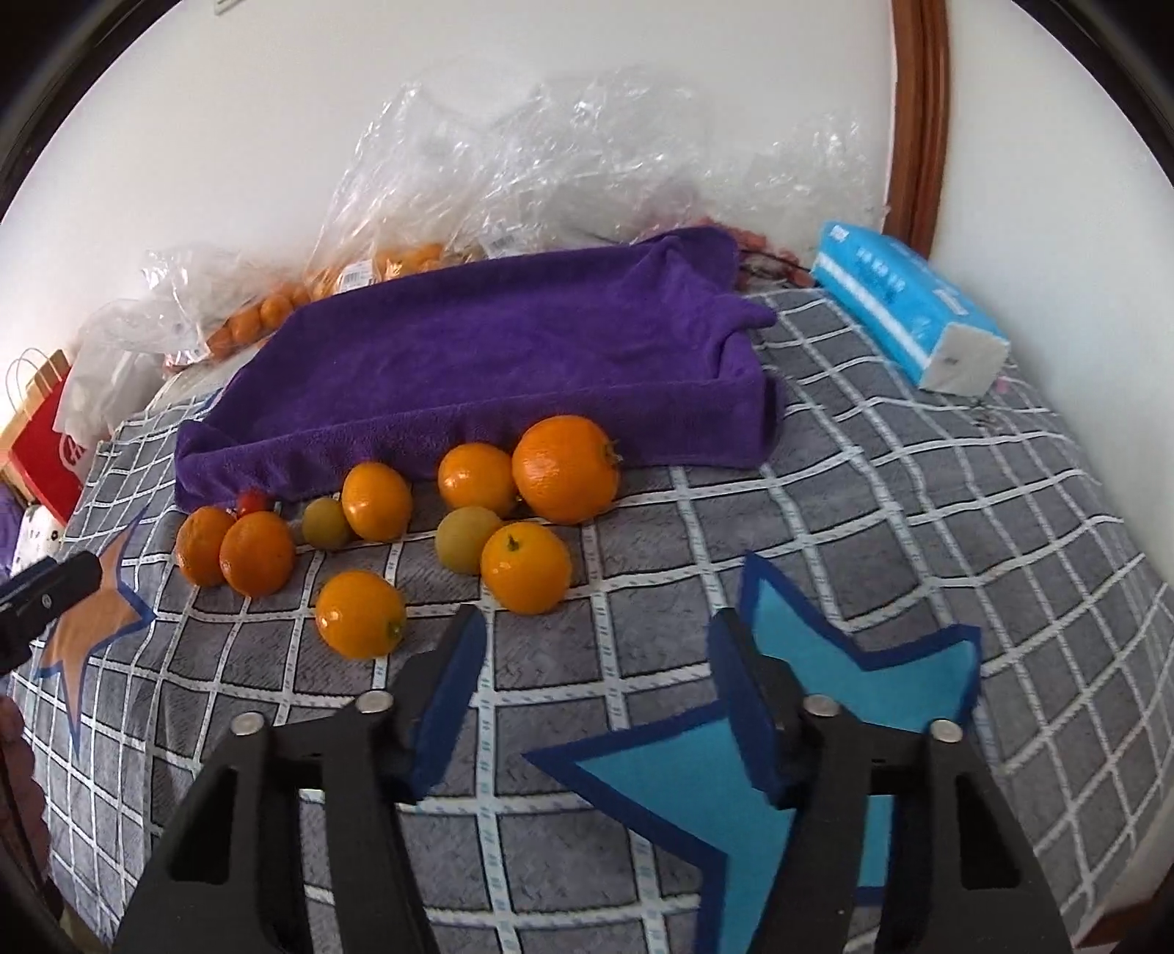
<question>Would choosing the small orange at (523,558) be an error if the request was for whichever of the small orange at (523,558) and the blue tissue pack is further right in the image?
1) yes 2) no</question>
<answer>1) yes</answer>
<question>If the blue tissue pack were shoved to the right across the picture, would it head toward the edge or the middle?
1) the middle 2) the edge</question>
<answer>2) the edge</answer>
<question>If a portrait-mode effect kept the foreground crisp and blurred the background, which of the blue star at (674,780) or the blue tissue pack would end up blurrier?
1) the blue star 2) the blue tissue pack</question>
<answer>2) the blue tissue pack</answer>
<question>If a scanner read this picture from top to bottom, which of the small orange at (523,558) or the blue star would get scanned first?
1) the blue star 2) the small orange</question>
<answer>2) the small orange</answer>
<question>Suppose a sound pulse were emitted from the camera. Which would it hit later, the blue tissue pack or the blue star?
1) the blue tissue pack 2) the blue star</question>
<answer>1) the blue tissue pack</answer>
